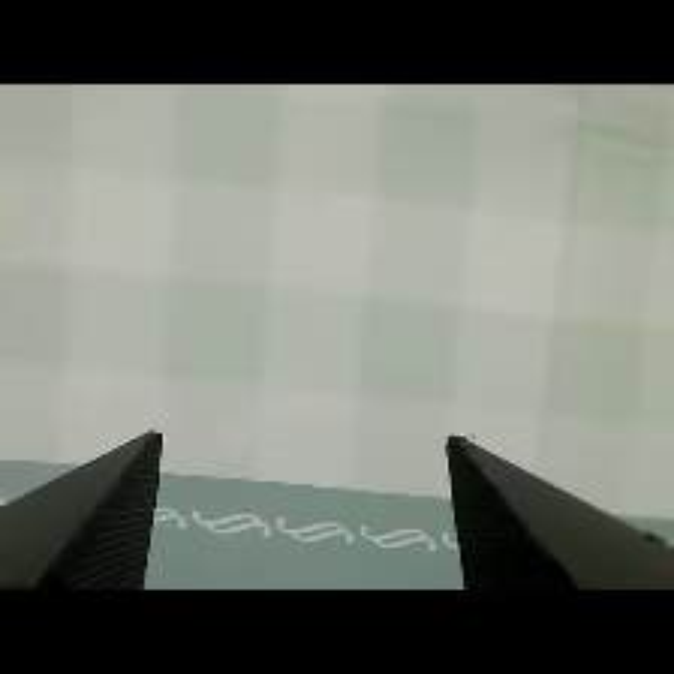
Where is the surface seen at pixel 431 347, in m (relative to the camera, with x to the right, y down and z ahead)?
(0.049, 0.000, 0.299)

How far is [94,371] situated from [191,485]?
0.061 meters

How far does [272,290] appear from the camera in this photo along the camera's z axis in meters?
0.293

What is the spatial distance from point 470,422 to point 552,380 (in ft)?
0.126

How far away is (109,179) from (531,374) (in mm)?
189

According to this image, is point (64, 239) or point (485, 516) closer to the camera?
point (485, 516)

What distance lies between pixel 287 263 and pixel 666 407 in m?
0.172

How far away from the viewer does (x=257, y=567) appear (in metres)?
0.304

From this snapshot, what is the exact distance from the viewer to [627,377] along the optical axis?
304 millimetres

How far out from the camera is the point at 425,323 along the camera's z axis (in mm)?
298

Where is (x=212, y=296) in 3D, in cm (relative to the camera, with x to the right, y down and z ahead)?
(-4.1, -2.1, 29.2)

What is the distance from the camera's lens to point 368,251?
0.963 feet

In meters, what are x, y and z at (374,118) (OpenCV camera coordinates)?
(0.024, -0.091, 0.287)

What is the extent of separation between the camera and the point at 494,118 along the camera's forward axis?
0.951ft

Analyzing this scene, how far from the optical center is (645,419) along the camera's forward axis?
30.7 centimetres

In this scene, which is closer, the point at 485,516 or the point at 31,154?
the point at 485,516

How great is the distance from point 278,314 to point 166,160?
0.075 m

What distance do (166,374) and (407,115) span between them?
0.466 feet

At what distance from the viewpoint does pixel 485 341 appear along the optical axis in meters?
0.300

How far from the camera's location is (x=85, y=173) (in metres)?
0.285
